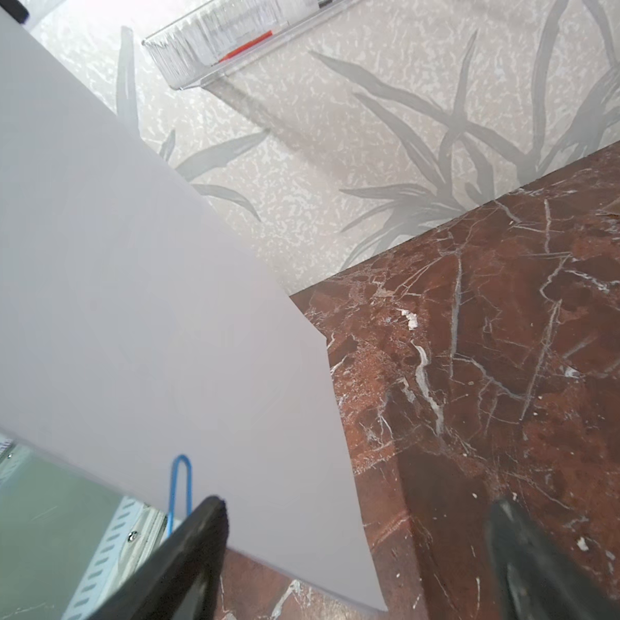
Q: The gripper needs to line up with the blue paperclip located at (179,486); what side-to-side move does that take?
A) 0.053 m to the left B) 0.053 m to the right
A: A)
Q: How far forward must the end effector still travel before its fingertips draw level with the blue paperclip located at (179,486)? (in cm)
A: 0.9 cm
